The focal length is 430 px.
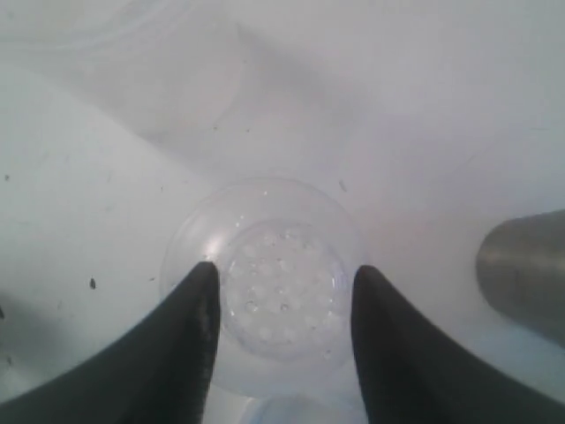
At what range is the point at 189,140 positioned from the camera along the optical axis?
0.251 metres

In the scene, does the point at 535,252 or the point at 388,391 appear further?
the point at 535,252

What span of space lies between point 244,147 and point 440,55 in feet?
0.424

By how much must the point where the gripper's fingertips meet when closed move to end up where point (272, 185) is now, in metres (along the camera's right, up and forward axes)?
(-0.007, 0.037, 0.129)

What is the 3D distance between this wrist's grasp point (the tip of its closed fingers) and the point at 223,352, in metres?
0.127

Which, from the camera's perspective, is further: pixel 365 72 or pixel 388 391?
pixel 365 72

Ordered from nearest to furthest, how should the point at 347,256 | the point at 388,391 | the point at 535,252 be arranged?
the point at 388,391 → the point at 535,252 → the point at 347,256

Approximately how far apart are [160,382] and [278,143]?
0.194m

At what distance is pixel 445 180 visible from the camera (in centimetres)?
25.2

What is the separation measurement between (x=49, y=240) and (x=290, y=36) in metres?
0.179

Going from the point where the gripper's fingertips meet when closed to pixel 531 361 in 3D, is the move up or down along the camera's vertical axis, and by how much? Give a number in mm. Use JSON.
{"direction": "down", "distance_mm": 60}

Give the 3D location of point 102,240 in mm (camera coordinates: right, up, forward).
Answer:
(-99, -27, 242)

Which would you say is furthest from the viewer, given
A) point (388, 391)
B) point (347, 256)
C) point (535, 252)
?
point (347, 256)

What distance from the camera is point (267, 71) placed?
25.7 centimetres

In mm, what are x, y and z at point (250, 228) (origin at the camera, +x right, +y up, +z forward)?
(-17, -21, 243)

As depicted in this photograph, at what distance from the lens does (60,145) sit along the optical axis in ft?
0.814

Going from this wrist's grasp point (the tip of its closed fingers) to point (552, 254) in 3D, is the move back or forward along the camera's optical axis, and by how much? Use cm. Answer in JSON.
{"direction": "forward", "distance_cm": 5.9}

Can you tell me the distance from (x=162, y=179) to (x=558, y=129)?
0.231 metres

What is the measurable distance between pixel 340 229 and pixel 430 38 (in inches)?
5.00

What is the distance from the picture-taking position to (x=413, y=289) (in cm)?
24.3

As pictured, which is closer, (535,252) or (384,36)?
(535,252)

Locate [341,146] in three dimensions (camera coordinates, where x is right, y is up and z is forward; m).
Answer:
(0.035, 0.026, 0.252)

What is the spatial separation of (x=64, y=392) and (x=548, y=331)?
0.678ft

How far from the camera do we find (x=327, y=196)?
248 mm

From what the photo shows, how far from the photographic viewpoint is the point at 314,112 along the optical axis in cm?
25.5

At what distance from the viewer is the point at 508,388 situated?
0.066m

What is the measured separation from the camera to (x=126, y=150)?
0.817ft
